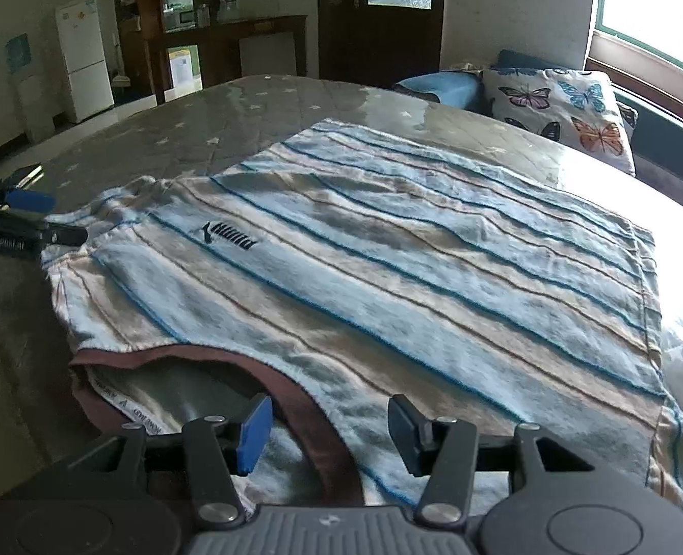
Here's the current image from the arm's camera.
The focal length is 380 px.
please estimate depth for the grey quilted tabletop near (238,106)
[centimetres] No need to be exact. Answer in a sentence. Relative to the camera, the grey quilted tabletop near (238,106) sits at a depth of 58 cm.
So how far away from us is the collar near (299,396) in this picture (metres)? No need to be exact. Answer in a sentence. From where the picture was taken, the collar near (299,396) is about 0.17 m away.
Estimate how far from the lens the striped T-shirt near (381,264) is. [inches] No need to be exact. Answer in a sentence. In this image, the depth of the striped T-shirt near (381,264) is roughly 10 in.
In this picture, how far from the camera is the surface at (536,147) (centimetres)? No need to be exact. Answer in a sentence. From the lens, the surface at (536,147) is about 48 cm away.
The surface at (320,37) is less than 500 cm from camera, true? yes
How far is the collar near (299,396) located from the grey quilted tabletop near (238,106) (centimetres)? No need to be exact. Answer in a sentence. Measured point to point, the collar near (299,396) and the grey quilted tabletop near (238,106) are 55 cm apart.
